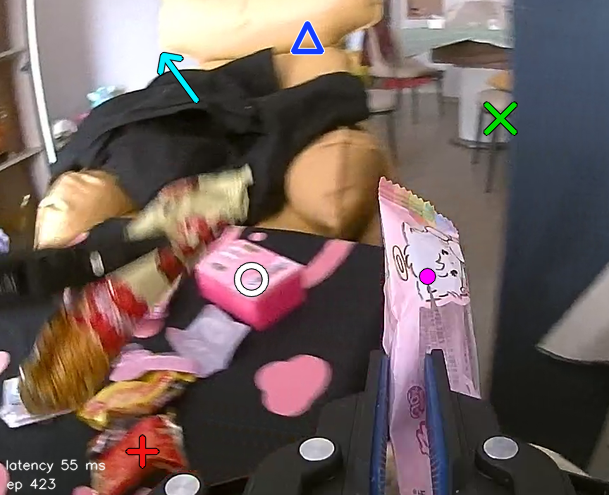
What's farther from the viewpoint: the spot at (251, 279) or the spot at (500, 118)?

The spot at (500, 118).

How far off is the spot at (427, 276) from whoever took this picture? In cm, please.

Roughly 12.9 centimeters from the viewpoint.

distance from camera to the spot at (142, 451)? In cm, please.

Depth: 29.7 centimeters.

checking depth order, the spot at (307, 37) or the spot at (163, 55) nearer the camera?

It looks like the spot at (307, 37) is nearer.

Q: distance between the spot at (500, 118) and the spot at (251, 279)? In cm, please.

Around 182.6 centimeters.

